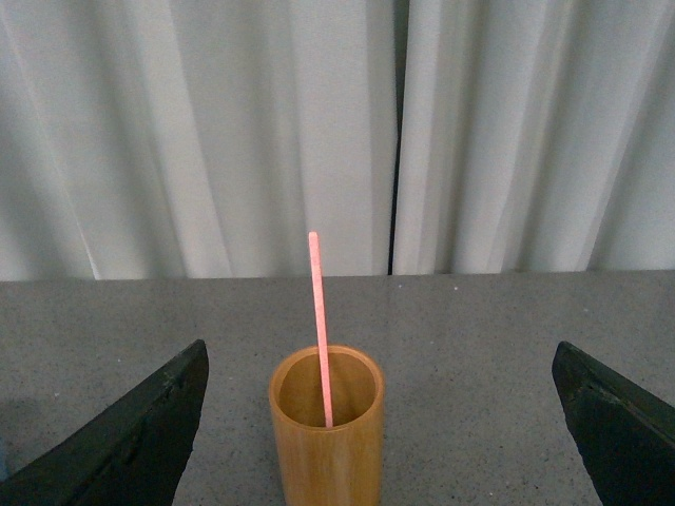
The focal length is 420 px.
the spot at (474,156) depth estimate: 22.7 in
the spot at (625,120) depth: 21.0 in
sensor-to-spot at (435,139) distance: 21.4 in
